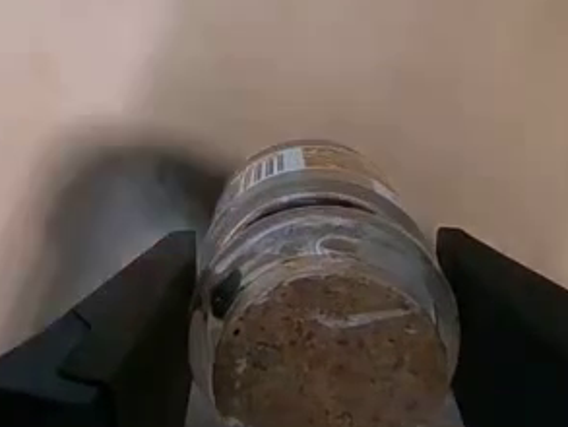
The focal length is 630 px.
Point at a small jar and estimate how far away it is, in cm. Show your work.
Pixel: (326, 309)
Edges: (197, 296), (457, 325)
Size in pixels = sqrt((457 - 197)^2 + (325 - 296)^2) = 262 px
Actual size: about 3.4 cm
Distance = focal length * actual size / size in pixels = 630 * 3.4 / 262 = 8.2 cm
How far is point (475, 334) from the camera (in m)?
0.09
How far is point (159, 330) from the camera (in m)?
0.07
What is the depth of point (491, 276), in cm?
8.5
